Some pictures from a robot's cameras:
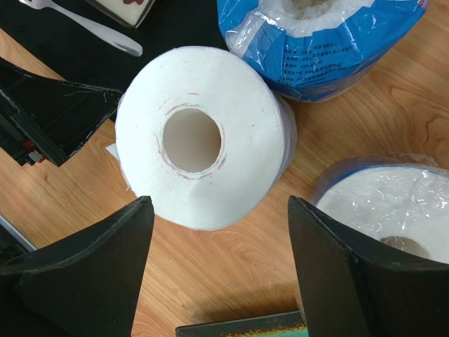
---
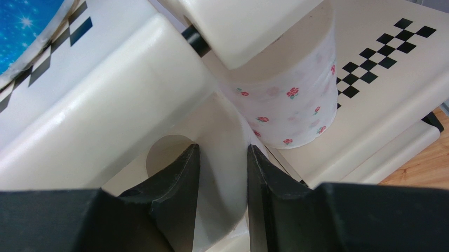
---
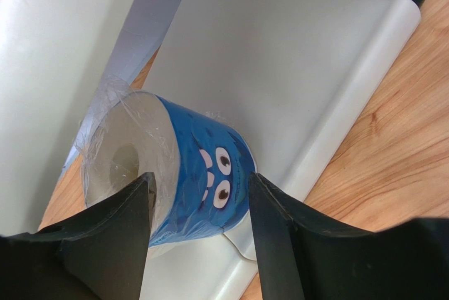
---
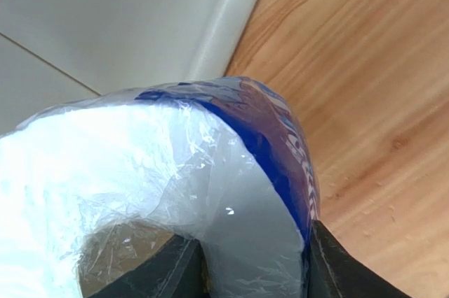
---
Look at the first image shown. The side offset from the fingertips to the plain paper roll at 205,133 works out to 0.009 meters left.
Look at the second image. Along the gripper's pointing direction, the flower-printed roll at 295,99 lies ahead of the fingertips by 0.043 meters.
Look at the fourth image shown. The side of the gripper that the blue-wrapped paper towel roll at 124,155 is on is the left.
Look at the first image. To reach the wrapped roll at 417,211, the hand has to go right.
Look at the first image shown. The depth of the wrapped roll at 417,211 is 0.159 meters.
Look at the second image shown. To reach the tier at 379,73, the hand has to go right.
